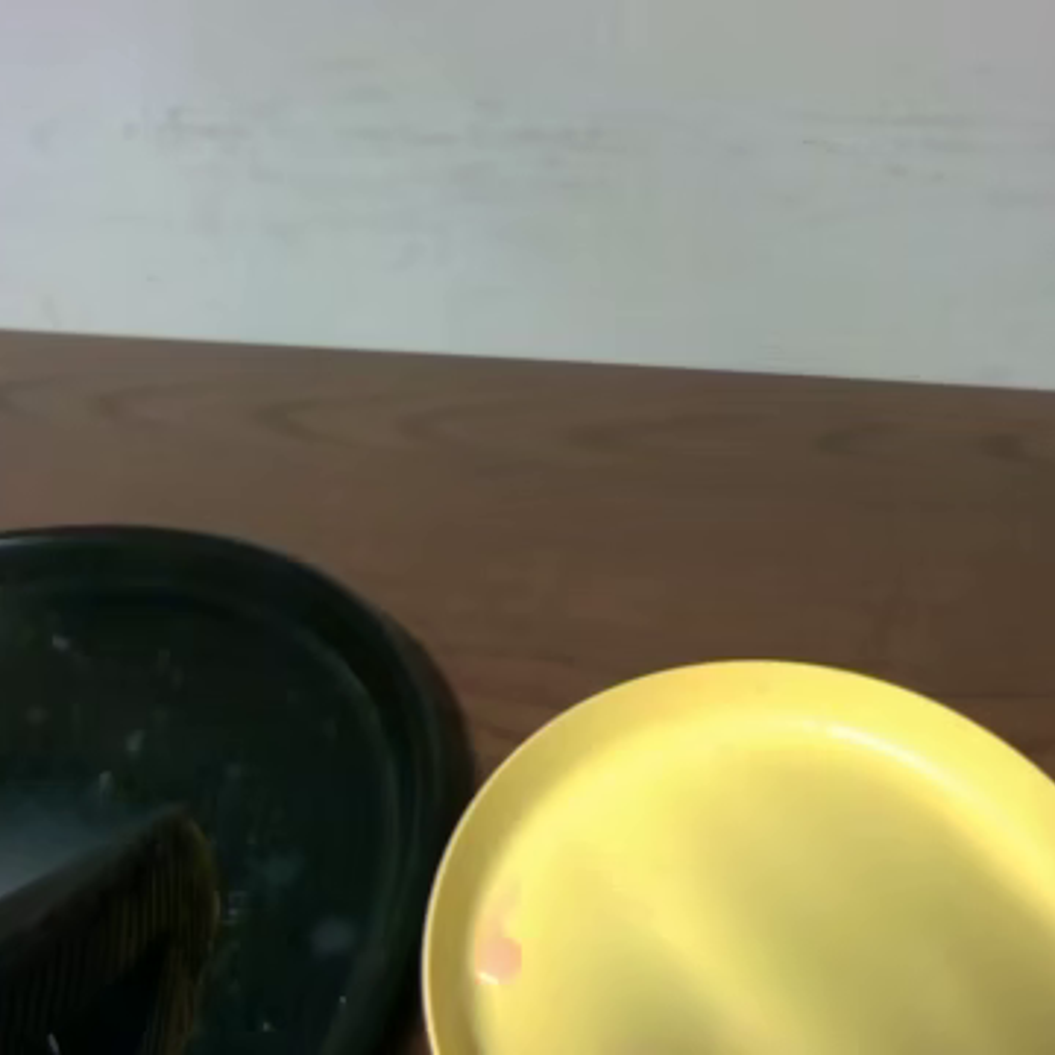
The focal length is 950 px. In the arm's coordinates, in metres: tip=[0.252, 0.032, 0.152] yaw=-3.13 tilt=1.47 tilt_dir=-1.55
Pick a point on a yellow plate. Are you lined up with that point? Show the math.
Yellow plate: at (769, 868)
Spot straight below the gripper: below the picture
Gap right in the picture ≈ 0.031 m
Gap up in the picture ≈ 0.124 m
Picture right, in the arm's axes = (cos(yaw), sin(yaw)) = (cos(-3.13), sin(-3.13)) = (-1.000, -0.012)
Picture up, in the arm's axes = (-sin(yaw), cos(yaw)) = (0.012, -1.000)
Move = gap right × picture right + gap up × picture up = 0.031 × (-1.000, -0.012) + 0.124 × (0.012, -1.000) = (-0.030, -0.124) m
New position = tip + move = (0.252, 0.032) + (-0.030, -0.124) = (0.222, -0.092) m
Length of the move = √((-0.030)² + (-0.124)²) = 0.128 m
Lined up (within 0.02 m)? 0.128 ≥ 0.02, so no
